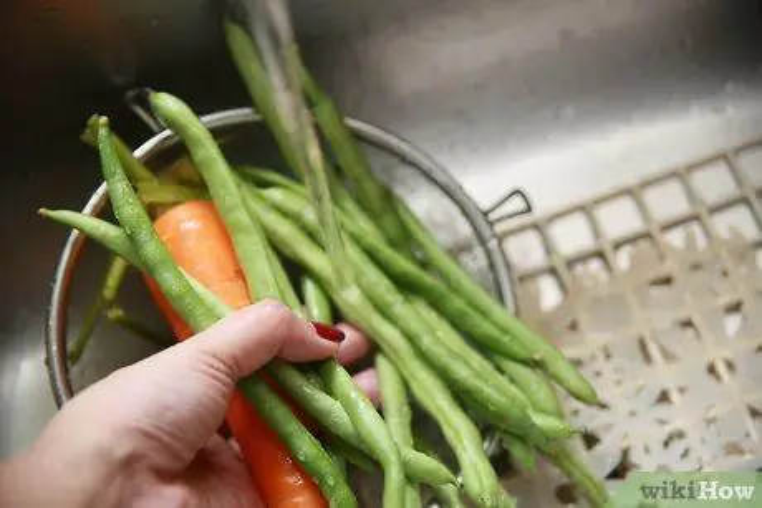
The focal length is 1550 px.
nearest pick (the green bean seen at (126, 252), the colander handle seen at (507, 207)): green bean
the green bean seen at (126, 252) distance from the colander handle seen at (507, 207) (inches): 8.0
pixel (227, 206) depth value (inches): 22.7
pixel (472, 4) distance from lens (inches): 26.5
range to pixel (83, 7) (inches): 24.9
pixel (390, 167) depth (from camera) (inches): 26.2
